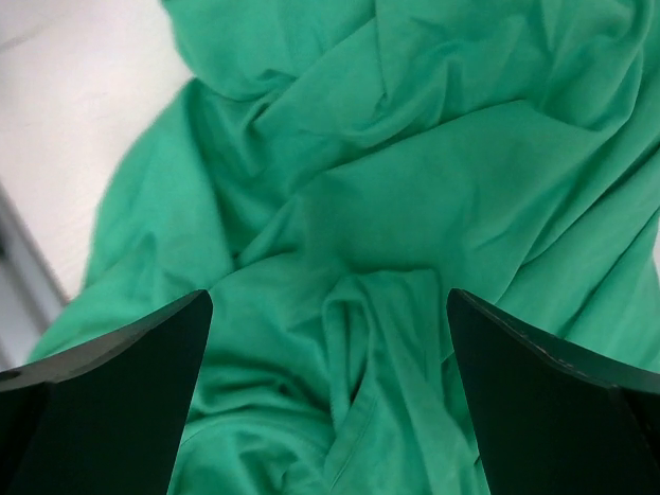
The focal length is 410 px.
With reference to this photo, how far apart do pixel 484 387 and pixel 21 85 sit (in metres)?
0.261

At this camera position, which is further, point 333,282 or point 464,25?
point 333,282

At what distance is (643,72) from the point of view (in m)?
0.170

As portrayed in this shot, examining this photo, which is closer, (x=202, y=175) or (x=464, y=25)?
(x=464, y=25)

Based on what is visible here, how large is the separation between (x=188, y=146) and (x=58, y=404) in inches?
5.62

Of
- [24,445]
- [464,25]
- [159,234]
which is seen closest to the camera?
[24,445]

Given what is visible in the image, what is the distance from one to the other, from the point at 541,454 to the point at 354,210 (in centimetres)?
13.1

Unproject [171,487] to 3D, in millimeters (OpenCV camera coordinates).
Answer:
(-75, 112, 191)

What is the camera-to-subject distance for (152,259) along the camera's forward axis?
20.6 centimetres

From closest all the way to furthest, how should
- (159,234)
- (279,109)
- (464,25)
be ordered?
(464,25) → (279,109) → (159,234)

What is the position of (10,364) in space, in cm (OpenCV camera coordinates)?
(-17.2, 6.3, 22.0)

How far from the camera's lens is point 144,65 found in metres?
0.216

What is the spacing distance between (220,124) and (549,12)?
14.1 centimetres

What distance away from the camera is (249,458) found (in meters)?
0.196

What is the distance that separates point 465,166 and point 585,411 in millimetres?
128

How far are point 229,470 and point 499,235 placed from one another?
16.6 centimetres

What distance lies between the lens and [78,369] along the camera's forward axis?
0.261 feet

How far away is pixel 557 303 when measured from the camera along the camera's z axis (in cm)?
18.6

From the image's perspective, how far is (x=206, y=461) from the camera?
0.640ft

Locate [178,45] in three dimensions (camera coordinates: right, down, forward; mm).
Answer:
(-73, -98, 200)

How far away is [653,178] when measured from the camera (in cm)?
17.7

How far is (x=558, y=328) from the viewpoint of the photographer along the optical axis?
190 mm
